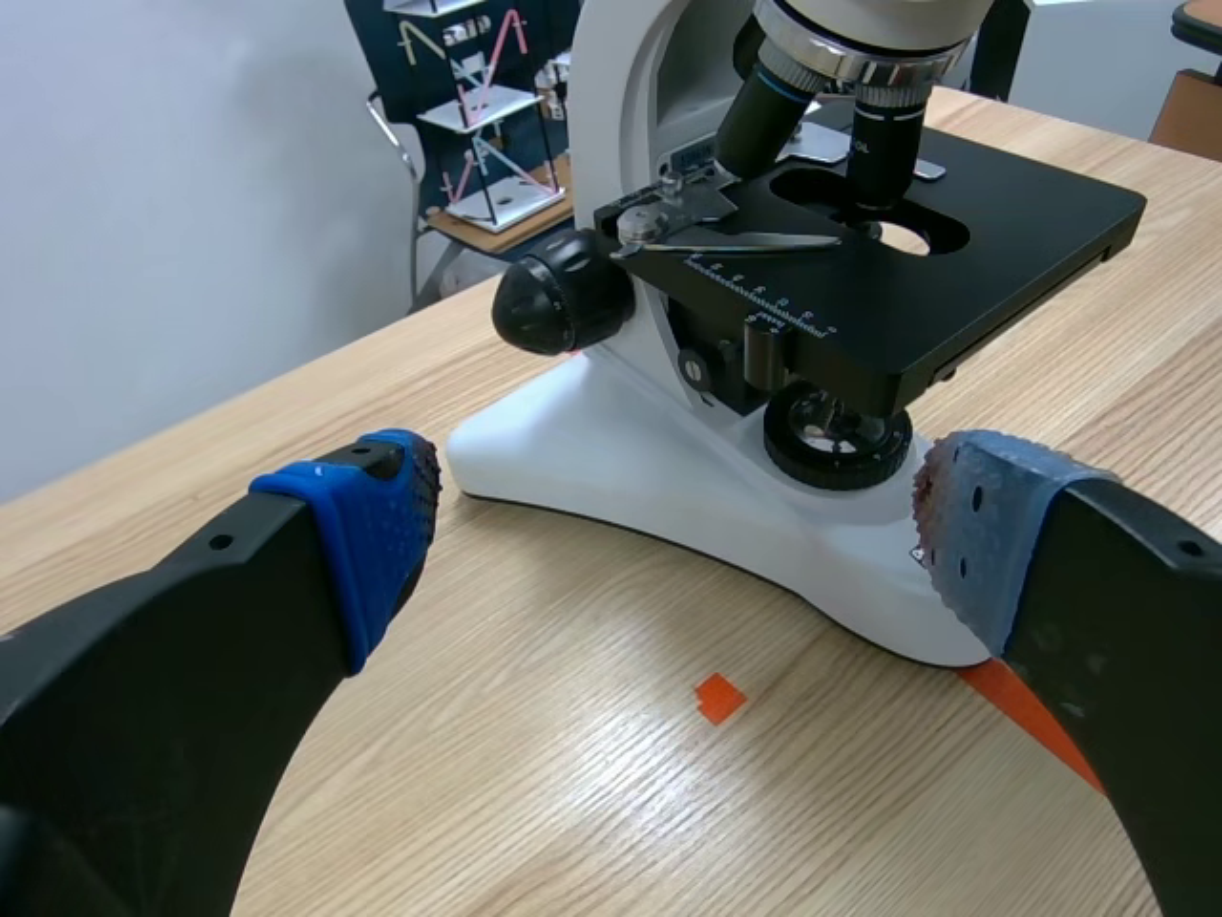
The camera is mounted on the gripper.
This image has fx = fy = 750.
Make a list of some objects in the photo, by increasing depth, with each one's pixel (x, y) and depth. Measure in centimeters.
1. white microscope: [772, 255]; 25.2 cm
2. orange tape: [993, 679]; 33.4 cm
3. orange tape: [718, 698]; 34.2 cm
4. white shelf model: [501, 102]; 116.4 cm

